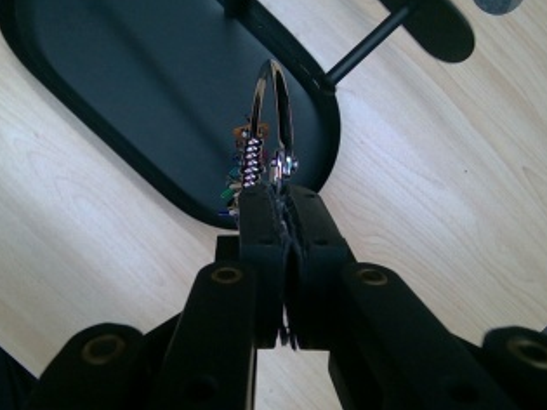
the spot at pixel (374, 171) camera range	33.2 cm
the spot at pixel (527, 134) z distance from camera	34.5 cm
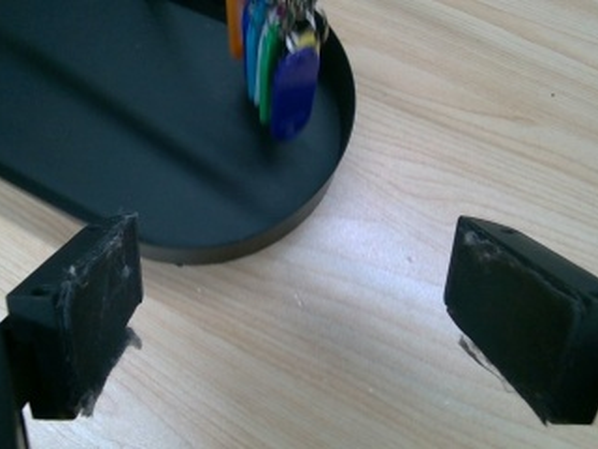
the tags at (275, 57) camera range	16.6 cm
the spot at pixel (129, 391) z distance from camera	17.0 cm
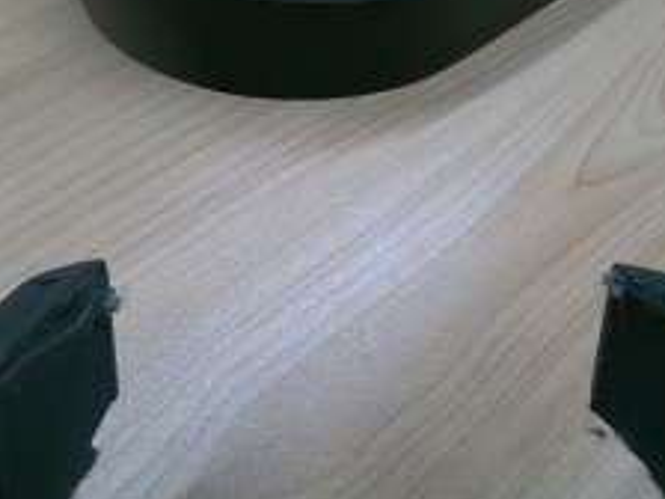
the tray at (363, 31) camera range	17.7 cm
the spot at pixel (381, 349) z distance from camera	14.2 cm
